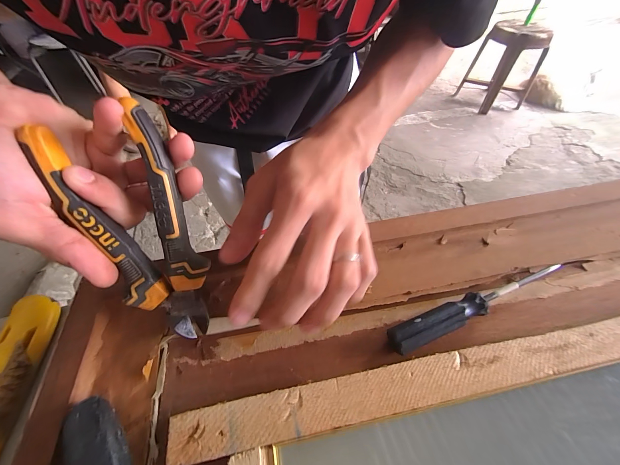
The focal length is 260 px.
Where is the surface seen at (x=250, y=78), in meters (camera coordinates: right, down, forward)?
(-0.056, -0.145, 0.248)

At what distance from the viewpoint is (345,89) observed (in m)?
0.390

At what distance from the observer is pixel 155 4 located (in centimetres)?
15.3

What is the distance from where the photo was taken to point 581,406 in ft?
0.913

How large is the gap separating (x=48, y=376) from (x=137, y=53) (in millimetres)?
223

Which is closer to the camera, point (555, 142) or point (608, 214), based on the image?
point (608, 214)

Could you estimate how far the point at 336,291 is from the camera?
0.491 ft

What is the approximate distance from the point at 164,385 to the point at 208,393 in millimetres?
29

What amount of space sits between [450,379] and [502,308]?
0.237ft

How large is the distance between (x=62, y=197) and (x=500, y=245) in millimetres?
308

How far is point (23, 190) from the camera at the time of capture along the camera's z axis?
13.5 cm

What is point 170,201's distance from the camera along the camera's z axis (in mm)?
161

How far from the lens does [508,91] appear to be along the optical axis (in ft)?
6.354

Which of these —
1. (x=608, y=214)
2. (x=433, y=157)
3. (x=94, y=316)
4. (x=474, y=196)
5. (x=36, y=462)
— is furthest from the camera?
(x=433, y=157)

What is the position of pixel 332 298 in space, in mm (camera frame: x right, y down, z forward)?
(13, 38, 152)

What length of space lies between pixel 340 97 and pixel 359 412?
38.4 centimetres

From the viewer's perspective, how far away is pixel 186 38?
0.176 m

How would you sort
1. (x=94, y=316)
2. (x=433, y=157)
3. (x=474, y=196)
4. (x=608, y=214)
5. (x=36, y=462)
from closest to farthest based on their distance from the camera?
(x=36, y=462) → (x=94, y=316) → (x=608, y=214) → (x=474, y=196) → (x=433, y=157)

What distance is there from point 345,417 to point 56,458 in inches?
6.13

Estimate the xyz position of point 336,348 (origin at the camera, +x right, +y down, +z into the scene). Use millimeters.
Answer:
(18, 77, 176)

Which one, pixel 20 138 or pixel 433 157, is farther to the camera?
pixel 433 157

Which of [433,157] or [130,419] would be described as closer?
[130,419]

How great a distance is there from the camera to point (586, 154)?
5.124ft
